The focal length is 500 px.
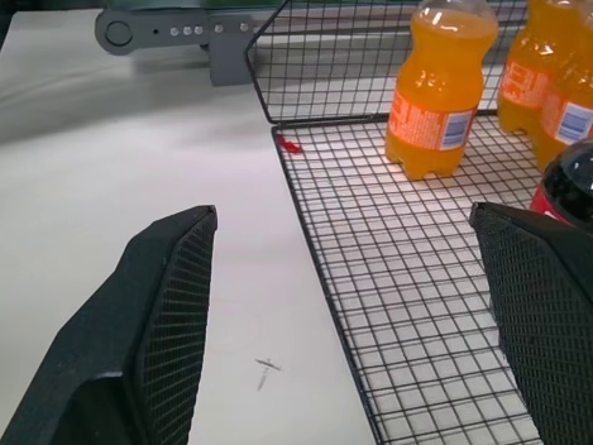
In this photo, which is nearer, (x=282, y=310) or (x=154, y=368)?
(x=154, y=368)

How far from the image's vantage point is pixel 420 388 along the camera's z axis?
25.6 cm

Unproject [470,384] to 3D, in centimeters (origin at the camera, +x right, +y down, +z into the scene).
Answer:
(9.0, 8.3, 25.9)

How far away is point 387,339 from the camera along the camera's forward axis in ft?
0.911

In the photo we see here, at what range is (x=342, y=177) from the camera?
1.269 ft

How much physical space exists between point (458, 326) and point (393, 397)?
6.2cm

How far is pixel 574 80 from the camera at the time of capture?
1.164 ft

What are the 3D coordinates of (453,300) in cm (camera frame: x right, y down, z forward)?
(9.4, 4.6, 30.1)

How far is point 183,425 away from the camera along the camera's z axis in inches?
3.03

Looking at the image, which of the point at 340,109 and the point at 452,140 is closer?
the point at 452,140

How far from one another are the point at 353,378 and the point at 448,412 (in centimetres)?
4.8

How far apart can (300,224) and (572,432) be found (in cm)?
27.7

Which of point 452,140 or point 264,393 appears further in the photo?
point 452,140

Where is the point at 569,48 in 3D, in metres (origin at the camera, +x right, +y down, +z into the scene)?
(0.211, -0.134, 0.374)

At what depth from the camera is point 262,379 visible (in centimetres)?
25.5

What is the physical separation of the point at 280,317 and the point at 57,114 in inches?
11.41

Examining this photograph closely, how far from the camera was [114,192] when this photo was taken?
0.357 m

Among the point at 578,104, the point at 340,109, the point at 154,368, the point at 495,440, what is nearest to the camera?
the point at 154,368

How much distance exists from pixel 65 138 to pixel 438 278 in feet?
1.017

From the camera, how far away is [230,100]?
1.527 ft

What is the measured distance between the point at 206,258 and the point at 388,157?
0.321 meters

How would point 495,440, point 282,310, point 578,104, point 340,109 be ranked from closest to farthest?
point 495,440 < point 282,310 < point 578,104 < point 340,109

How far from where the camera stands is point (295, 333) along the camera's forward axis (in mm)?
277
